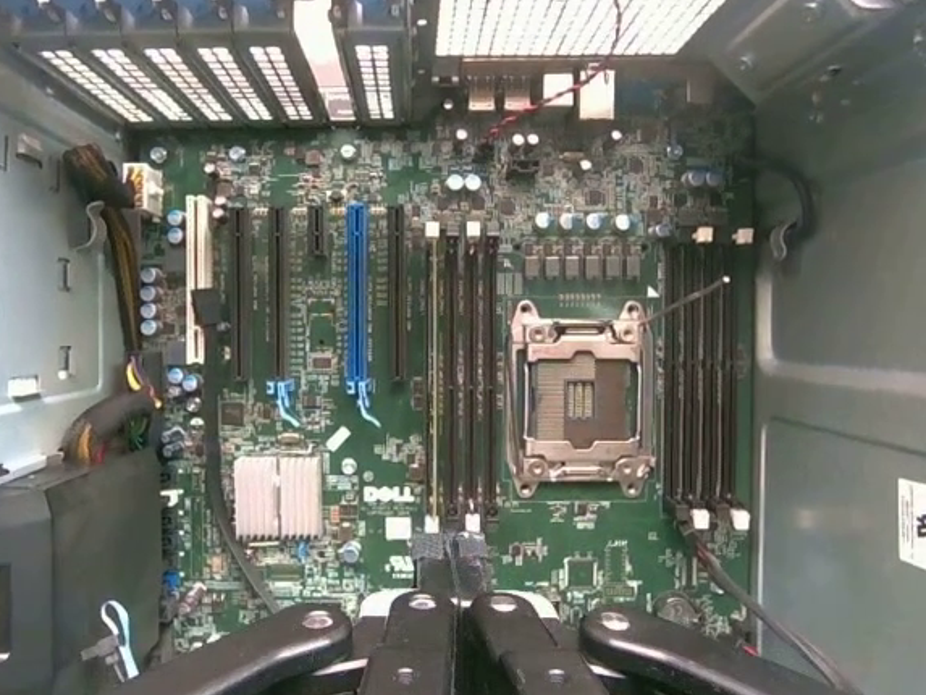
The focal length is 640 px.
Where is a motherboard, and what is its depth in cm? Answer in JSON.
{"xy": [485, 336], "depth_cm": 33.2}
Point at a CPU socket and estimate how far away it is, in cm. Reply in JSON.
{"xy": [579, 385], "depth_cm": 33.1}
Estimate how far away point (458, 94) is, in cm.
32.4
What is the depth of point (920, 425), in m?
0.226
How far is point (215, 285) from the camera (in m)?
0.336
